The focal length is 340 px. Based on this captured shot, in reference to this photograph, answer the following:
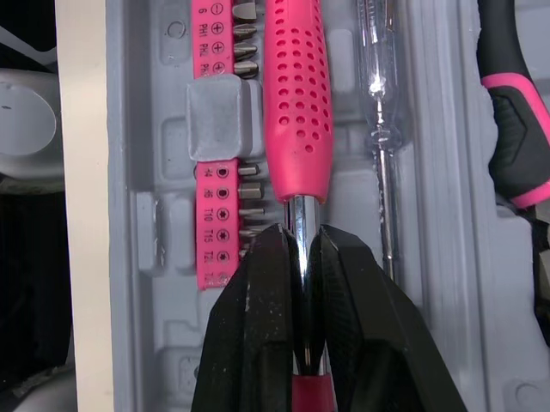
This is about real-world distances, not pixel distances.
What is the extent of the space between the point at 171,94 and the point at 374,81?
7.8cm

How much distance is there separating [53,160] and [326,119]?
244 millimetres

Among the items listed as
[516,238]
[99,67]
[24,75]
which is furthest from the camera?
[24,75]

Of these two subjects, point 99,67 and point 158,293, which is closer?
point 158,293

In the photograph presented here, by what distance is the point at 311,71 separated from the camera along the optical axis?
0.102m

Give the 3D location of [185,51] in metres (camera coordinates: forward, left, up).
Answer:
(0.135, 0.036, 0.063)

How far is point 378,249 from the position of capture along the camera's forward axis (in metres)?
0.111

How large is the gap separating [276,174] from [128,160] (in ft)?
0.199

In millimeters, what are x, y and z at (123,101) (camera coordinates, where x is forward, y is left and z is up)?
(125, 56, 40)

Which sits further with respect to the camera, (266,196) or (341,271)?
(266,196)

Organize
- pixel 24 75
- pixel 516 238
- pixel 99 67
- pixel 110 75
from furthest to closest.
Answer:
pixel 24 75
pixel 99 67
pixel 110 75
pixel 516 238

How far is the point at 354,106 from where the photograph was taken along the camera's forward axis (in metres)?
0.119

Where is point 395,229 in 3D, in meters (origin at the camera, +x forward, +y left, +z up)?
(0.111, -0.040, -0.007)

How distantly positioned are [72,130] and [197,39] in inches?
2.97

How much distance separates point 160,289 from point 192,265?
19 mm

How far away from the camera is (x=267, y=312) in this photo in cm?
6.1

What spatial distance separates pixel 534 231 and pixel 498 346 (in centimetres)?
3.8

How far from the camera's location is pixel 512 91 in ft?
0.342

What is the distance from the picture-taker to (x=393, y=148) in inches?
4.48

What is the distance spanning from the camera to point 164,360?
0.430 feet

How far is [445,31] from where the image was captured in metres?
0.108

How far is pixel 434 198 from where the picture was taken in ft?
0.346

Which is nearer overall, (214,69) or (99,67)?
(214,69)
